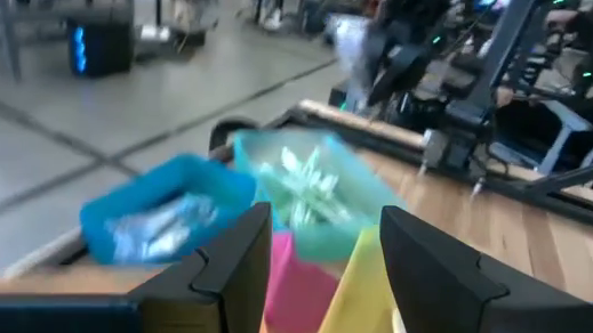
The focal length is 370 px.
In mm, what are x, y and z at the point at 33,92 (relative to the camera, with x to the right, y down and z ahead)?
(-2059, -578, 2848)

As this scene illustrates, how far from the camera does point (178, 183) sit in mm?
528

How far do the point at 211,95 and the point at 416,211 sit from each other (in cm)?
301.4

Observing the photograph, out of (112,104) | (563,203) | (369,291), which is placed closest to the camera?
(369,291)

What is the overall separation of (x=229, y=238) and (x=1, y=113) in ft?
10.29

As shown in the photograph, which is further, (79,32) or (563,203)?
(79,32)

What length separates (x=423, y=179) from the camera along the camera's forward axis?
2.354 feet

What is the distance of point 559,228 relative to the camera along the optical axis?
0.64 m

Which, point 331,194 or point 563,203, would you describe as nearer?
point 331,194

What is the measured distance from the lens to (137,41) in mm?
4014

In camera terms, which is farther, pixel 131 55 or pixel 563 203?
pixel 131 55

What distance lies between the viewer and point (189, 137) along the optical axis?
8.549 ft

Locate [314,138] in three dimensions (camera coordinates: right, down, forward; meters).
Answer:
(0.032, -0.050, 0.659)

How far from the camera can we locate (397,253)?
0.09 m

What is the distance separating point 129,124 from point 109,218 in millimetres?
2436

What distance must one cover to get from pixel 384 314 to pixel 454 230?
23.4cm

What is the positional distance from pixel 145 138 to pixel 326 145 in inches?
83.87

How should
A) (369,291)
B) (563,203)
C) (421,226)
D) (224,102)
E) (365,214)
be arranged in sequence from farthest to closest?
(224,102) → (563,203) → (365,214) → (369,291) → (421,226)

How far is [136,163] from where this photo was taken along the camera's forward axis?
2203mm

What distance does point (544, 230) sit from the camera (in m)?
0.62

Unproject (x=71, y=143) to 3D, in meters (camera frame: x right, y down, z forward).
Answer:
(-1.405, -0.147, 2.282)

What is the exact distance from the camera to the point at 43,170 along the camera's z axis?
200.0cm

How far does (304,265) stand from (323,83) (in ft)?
12.88
